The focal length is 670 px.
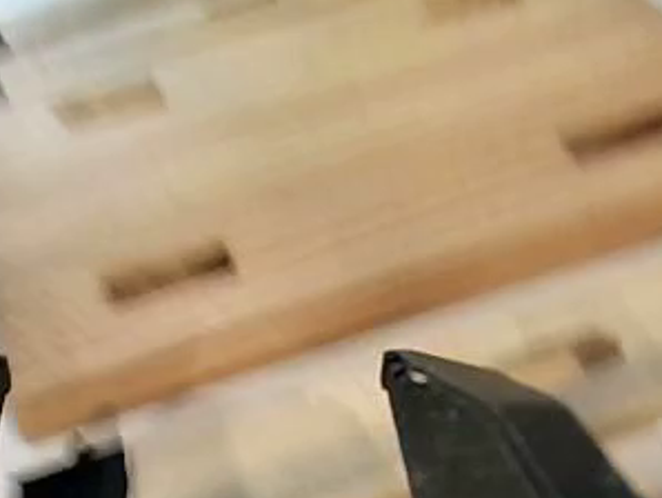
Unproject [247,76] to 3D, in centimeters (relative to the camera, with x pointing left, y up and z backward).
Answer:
(2.7, 5.5, -22.3)

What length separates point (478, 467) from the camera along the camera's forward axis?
0.244 ft

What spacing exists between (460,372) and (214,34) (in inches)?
7.30

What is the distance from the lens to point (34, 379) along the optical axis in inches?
5.74

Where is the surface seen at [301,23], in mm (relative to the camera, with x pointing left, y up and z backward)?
(11, 76, -243)

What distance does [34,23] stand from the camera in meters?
0.26

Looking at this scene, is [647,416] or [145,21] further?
[145,21]

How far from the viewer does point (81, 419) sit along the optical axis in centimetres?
14.9

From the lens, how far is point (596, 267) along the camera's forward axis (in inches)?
6.76

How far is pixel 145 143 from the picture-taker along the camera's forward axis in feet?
0.67

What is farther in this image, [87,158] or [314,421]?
[87,158]

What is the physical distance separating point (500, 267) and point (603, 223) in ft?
0.09

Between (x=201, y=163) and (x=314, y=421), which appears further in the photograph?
(x=201, y=163)

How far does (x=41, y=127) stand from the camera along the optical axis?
0.21 m

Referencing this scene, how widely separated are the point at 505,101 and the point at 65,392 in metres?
0.14

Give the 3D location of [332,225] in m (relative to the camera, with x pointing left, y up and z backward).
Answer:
(0.000, 0.006, -0.177)

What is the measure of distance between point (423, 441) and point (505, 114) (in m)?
0.13

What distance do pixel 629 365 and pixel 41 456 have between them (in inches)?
5.52

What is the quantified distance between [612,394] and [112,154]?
5.74 inches

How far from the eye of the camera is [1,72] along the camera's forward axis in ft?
0.78

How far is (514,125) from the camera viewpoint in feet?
0.65
